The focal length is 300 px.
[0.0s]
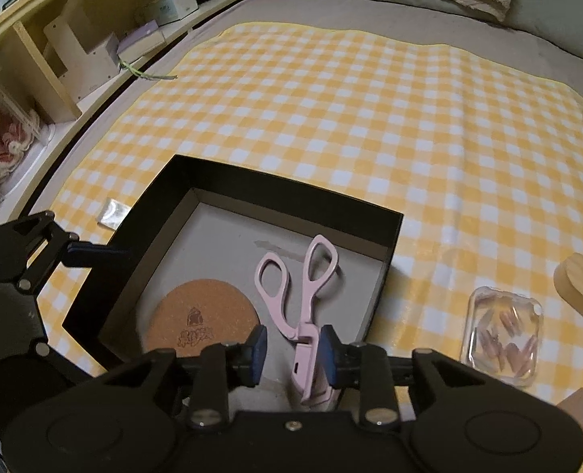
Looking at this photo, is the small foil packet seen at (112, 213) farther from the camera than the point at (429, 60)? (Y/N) N
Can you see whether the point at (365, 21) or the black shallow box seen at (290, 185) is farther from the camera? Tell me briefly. Looks like the point at (365, 21).
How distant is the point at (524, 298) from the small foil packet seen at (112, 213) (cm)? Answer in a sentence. The distance is about 41.9 cm.
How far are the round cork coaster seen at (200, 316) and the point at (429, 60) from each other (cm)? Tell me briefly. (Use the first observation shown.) About 50.5 cm.
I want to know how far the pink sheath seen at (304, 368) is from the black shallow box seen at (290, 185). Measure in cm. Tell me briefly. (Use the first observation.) About 12.9 cm, straight-line.
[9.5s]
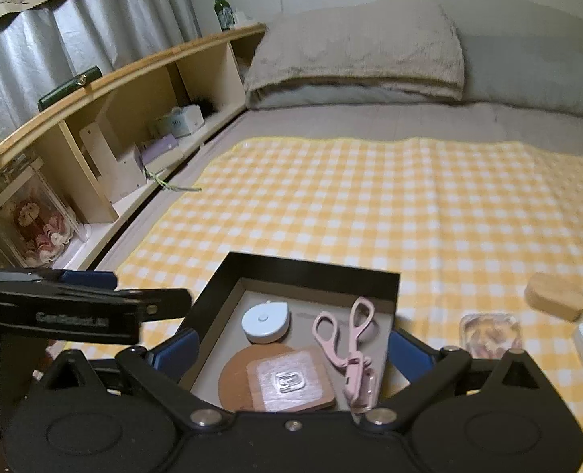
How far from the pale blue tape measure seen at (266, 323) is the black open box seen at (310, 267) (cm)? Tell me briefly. 7.8 cm
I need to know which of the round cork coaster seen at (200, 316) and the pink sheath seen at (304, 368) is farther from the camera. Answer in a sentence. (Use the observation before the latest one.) The round cork coaster sits farther back.
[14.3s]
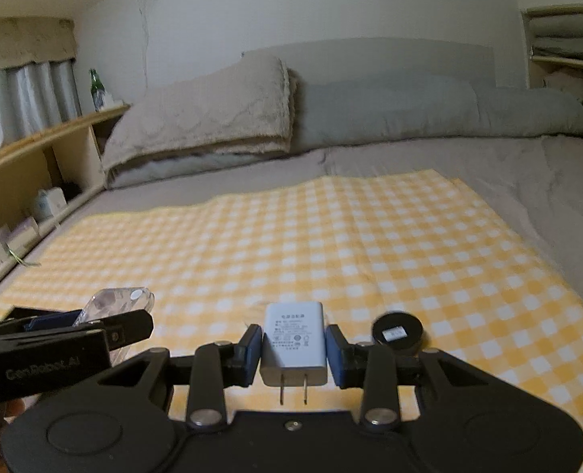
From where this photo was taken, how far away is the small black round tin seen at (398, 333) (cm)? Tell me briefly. Approximately 24.7 cm.
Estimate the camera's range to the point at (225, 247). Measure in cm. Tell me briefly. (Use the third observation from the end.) Maybe 26.7 cm.
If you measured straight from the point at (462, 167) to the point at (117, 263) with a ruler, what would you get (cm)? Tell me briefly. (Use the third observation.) Approximately 79.6 cm.
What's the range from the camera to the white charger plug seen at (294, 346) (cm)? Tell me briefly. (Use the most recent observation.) Somewhere near 12.4 cm.
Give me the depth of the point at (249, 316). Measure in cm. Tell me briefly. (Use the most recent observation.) Maybe 32.6 cm.
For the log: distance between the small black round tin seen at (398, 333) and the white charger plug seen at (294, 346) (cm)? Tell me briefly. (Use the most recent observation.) 16.1 cm
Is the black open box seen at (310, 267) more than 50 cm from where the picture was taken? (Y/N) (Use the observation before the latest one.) N
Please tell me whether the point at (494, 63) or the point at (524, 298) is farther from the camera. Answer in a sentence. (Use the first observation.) It's the point at (494, 63).
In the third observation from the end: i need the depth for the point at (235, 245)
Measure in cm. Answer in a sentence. That's 26.7 cm.
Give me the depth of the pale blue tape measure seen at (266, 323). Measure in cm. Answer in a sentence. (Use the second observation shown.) It's 31.8 cm away.
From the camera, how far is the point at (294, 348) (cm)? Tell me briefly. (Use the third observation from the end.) 21.0 cm, roughly.
